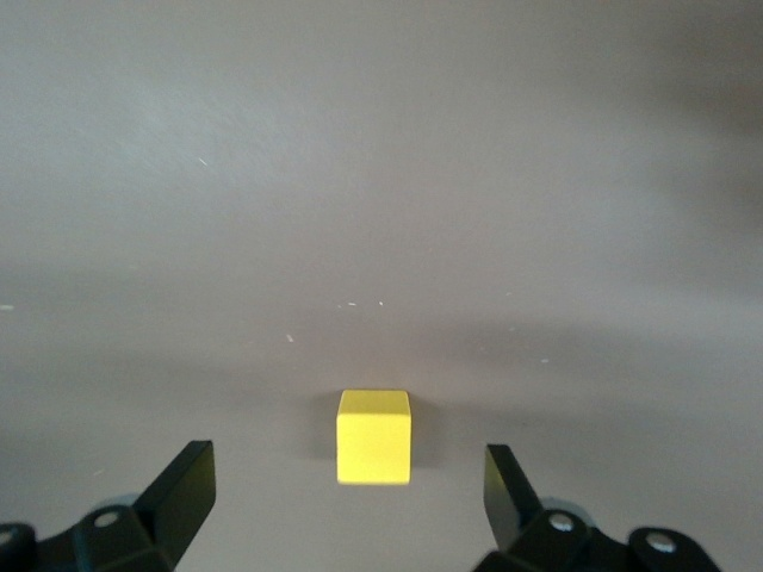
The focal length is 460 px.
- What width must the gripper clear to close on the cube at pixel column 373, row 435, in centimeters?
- 5.1 centimeters.
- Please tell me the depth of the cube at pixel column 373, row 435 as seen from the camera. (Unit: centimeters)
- 31.5 centimeters.
